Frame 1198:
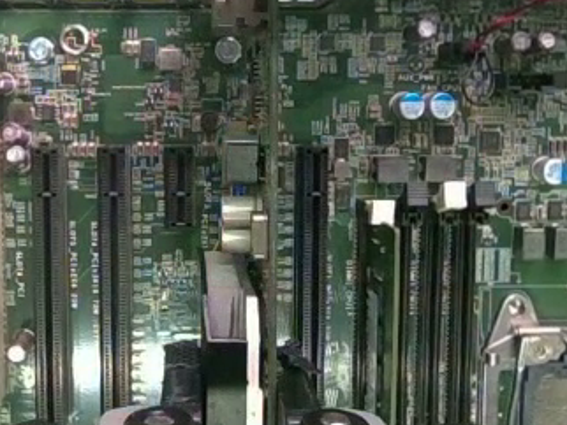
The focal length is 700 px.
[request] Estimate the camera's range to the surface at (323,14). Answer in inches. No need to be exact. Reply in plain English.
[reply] I'd say 8 in.
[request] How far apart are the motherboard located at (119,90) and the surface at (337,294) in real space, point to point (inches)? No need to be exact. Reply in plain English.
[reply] About 4 in, straight-line.
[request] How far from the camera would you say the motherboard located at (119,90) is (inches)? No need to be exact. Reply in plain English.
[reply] I'd say 8 in.
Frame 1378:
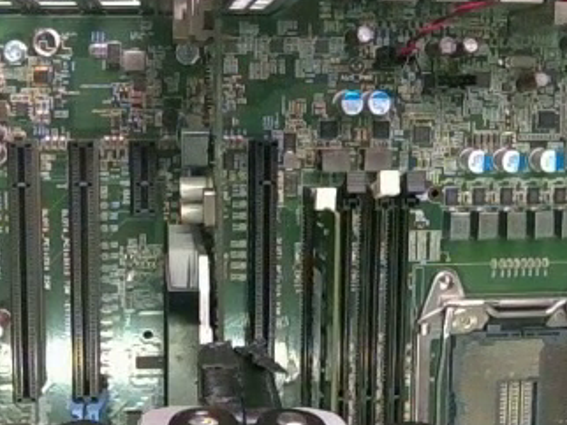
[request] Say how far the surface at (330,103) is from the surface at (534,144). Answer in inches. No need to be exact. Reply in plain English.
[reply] Looks like 3 in.
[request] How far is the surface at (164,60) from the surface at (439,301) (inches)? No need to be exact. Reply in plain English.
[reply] Approximately 5 in.
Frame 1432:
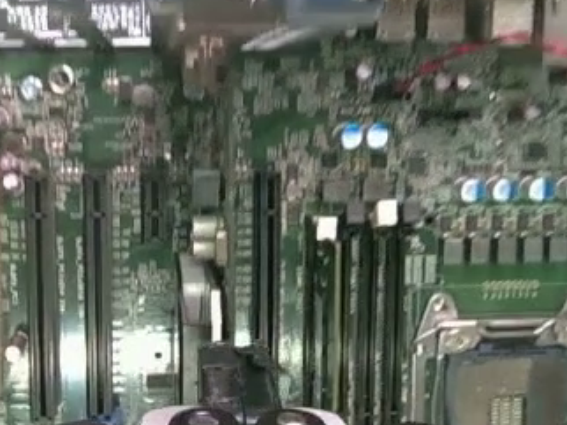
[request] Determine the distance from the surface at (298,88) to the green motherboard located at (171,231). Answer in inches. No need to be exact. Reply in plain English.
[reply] They're about 3 in apart.
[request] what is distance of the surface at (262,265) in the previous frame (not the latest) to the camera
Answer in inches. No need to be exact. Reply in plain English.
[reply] Close to 10 in.
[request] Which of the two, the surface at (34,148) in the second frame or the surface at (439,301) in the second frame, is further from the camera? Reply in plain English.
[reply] The more distant is the surface at (439,301) in the second frame.
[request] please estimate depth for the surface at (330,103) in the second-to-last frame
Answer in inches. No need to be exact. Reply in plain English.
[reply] It's roughly 10 in from the lens.
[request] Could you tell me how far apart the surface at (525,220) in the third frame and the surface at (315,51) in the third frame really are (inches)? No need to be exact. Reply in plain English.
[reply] Just about 4 in.
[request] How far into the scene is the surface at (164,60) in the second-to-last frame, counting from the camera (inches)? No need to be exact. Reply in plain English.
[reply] The depth is 9 in.
